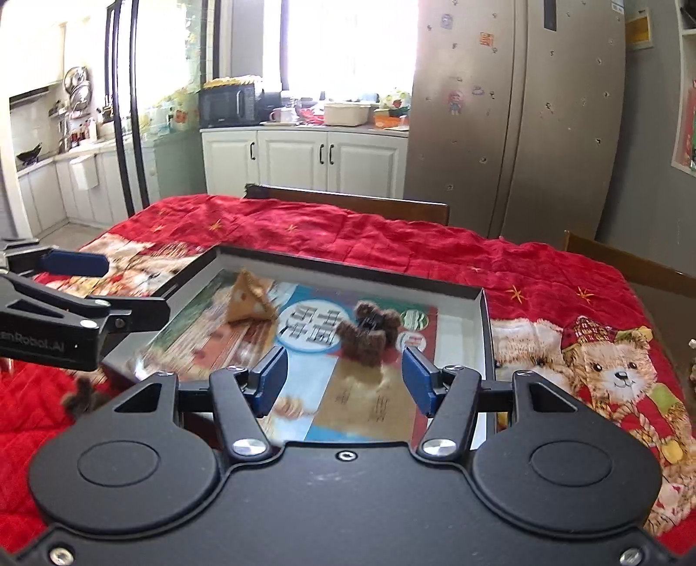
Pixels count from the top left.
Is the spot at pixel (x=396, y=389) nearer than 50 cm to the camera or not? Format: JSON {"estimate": true}
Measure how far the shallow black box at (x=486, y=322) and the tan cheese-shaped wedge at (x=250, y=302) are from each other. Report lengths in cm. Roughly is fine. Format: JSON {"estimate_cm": 22}
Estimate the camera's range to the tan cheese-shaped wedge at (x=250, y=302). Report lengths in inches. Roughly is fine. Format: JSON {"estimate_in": 12}
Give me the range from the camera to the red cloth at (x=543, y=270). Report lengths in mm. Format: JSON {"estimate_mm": 421}
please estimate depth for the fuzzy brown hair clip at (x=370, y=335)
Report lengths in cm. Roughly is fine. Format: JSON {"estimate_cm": 26}
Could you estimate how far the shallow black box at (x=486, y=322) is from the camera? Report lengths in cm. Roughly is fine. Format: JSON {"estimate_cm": 27}
